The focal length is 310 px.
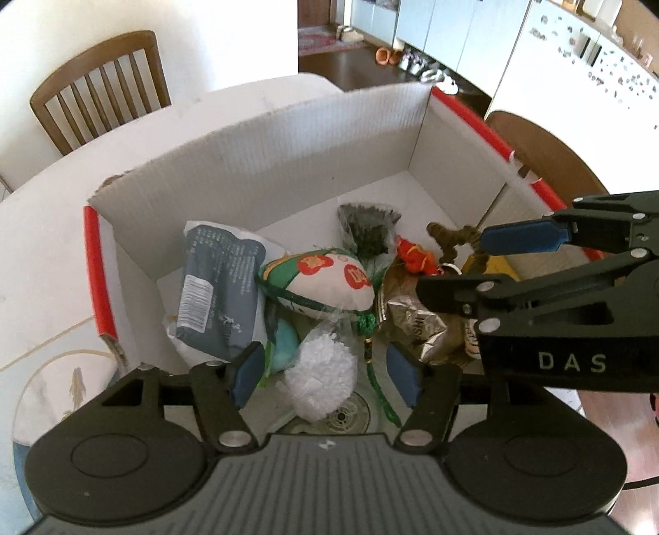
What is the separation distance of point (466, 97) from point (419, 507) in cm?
231.6

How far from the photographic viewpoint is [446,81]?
5.564ft

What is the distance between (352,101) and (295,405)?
212 millimetres

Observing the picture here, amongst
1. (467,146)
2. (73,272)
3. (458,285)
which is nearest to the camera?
(458,285)

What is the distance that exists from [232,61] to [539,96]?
5.137 ft

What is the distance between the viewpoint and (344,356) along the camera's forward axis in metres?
0.182

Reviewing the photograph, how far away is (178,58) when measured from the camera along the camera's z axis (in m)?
0.786

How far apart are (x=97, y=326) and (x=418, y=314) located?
0.589 feet

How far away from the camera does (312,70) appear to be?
1.841m

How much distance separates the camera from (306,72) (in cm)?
182.1

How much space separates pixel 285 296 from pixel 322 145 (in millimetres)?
123

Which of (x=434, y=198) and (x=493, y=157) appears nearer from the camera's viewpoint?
(x=493, y=157)

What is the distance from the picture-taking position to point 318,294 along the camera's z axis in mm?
180

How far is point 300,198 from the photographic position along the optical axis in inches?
10.29

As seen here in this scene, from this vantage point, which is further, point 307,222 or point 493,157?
point 307,222

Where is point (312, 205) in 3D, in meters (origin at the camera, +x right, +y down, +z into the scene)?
(-0.013, -0.063, 0.280)

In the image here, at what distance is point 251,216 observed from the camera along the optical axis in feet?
0.811

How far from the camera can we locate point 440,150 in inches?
9.84

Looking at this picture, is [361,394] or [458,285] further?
[361,394]

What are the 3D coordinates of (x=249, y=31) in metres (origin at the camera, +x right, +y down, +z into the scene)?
(-0.276, -0.876, 0.834)

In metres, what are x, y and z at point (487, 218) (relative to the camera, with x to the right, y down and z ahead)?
(0.139, -0.048, 0.236)

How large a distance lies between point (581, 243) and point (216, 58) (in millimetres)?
1197

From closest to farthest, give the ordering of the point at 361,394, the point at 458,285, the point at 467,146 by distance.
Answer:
the point at 458,285, the point at 361,394, the point at 467,146
